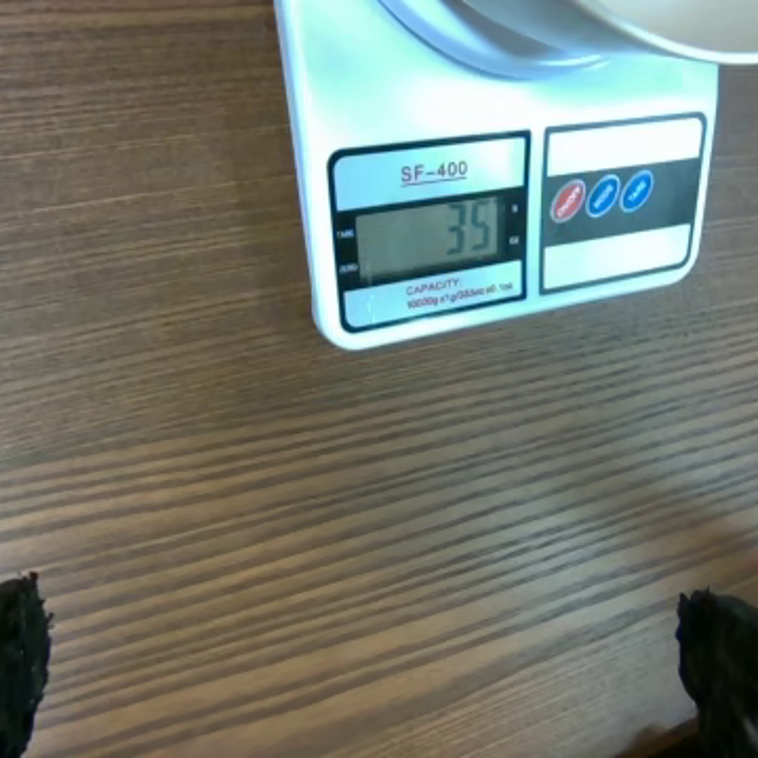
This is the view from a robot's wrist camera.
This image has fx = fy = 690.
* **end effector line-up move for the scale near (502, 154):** Right by 3.9 centimetres, up by 4.1 centimetres.
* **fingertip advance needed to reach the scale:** 15.2 centimetres.
